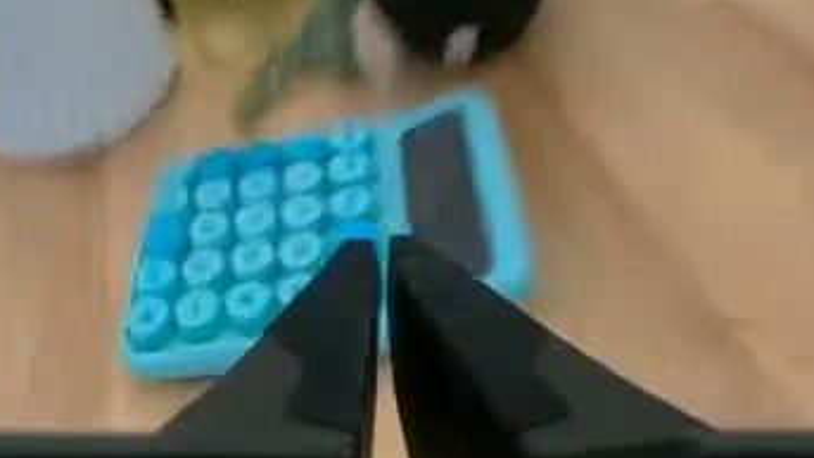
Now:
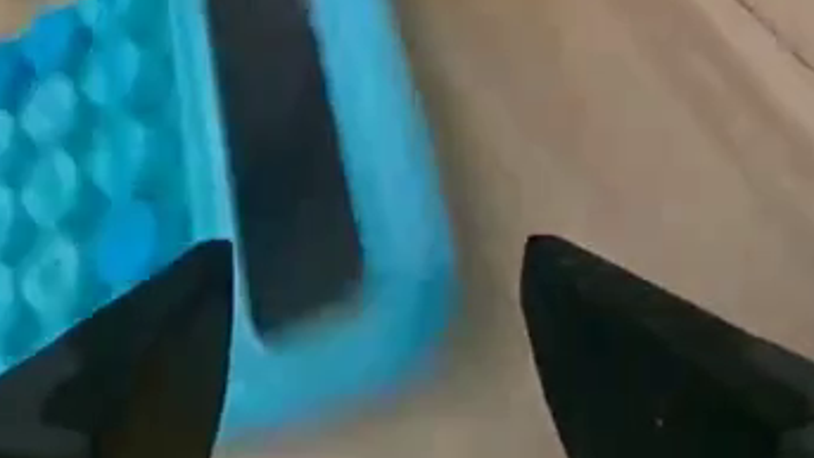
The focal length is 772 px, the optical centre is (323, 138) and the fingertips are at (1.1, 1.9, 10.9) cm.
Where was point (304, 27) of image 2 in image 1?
[471, 166]
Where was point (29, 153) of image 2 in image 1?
[285, 194]
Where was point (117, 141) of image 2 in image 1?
[350, 195]
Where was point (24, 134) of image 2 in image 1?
[283, 185]
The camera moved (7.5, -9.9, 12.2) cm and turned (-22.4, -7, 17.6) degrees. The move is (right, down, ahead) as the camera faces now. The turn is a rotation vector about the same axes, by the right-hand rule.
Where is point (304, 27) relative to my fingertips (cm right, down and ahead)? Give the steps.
Match in image 1: (471, 166)
Lens distortion: small
Corrected for the turn = (471, 166) rotated by (22.4, 7, -17.6) degrees = (539, -217)
Disparity in y = -217 - 27 = -244 px
Pixels from centre = -217 - 138 = -355 px
Depth = (focal length * move down - pixels from centre * move ahead) / disparity = (772 * (-9.9) - (-355) * 12.2) / (-244) = (-7642.8 - (-4331)) / (-244) = -3311.8 / (-244) = 13.6 cm
Right of the camera = (x - centre x) * depth / focal length = (304 - 323) * 13.6 / 772 = -0.3 cm
Down from the camera = (y - centre y) * depth / focal length = (27 - 138) * 13.6 / 772 = -2.0 cm
Offset = (right, down, depth) - fingertips = (-0.3, -2.0, 13.6) - (1.1, 1.9, 10.9) = (-1.4, -3.9, 2.7) cm
Between the fingers? no
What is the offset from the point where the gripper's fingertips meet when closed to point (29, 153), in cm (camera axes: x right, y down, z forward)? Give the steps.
Match in image 1: (285, 194)
Lens distortion: small
Corrected for the turn = (285, 194) rotated by (22.4, 7, -17.6) degrees = (351, -118)
Disparity in x = 351 - 29 = 322 px
Pixels from centre = 351 - 323 = 28 px
Depth = (focal length * move right - pixels from centre * move ahead) / disparity = (772 * 7.5 - 28 * 12.2) / 322 = (5790 - 341.6) / 322 = 5448.4 / 322 = 16.9 cm
Right of the camera = (x - centre x) * depth / focal length = (29 - 323) * 16.9 / 772 = -6.4 cm
Down from the camera = (y - centre y) * depth / focal length = (153 - 138) * 16.9 / 772 = 0.3 cm
Offset = (right, down, depth) - fingertips = (-6.4, 0.3, 16.9) - (1.1, 1.9, 10.9) = (-7.5, -1.6, 6.0) cm
Between the fingers? no
